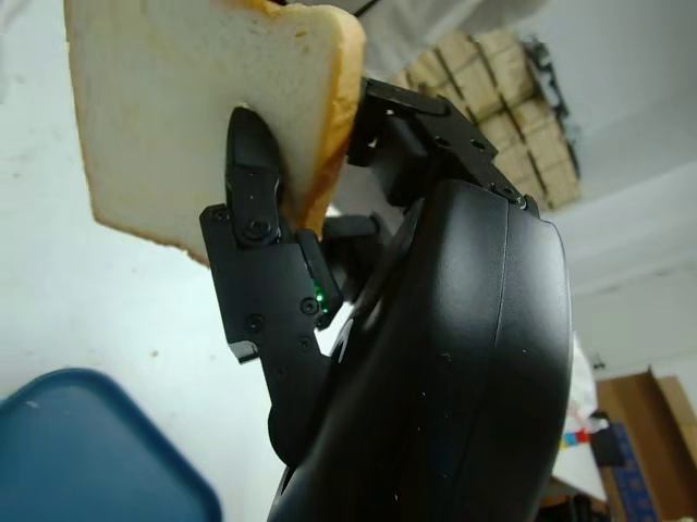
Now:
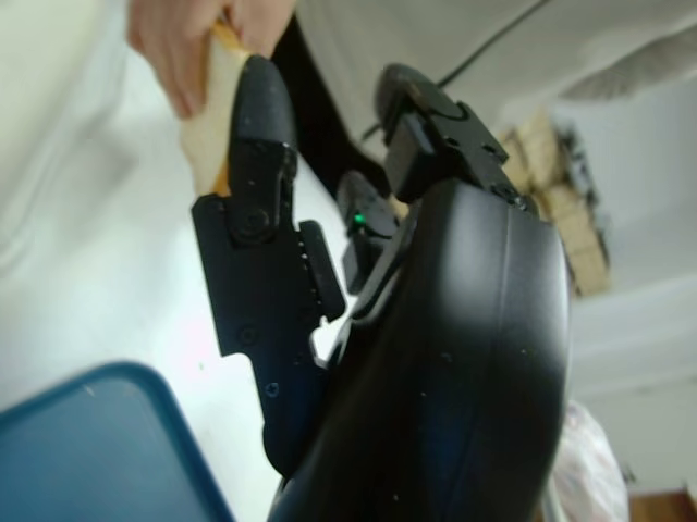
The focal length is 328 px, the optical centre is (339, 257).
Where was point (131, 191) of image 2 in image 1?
[34, 192]
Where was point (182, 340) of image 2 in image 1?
[127, 336]
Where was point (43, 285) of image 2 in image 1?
out of view
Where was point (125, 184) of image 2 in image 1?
[26, 184]
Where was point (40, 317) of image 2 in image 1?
out of view
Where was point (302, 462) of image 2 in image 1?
on the gripper
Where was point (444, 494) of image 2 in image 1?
on the gripper
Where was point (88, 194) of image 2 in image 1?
out of view
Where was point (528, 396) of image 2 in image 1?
on the gripper
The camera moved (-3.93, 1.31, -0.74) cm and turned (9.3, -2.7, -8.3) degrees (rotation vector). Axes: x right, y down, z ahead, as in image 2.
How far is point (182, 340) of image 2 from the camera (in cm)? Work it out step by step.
In image 1: (127, 336)
Lens distortion: small
Without the rotation = (127, 336) rotated by (-9.3, 2.7, 8.3) degrees = (126, 360)
Parallax in x = 126 - 182 = -56 px
Pixels from centre = 126 - 339 = -213 px
Depth = (focal length * move right - pixels from centre * move ahead) / parallax = (328 * (-3.93) - (-213) * (-0.74)) / (-56) = (-1289.04 - 157.62) / (-56) = -1446.66 / (-56) = 25.8 cm
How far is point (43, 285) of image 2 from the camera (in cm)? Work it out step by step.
In image 1: out of view, so can't triangulate
Estimated depth: about 20.2 cm
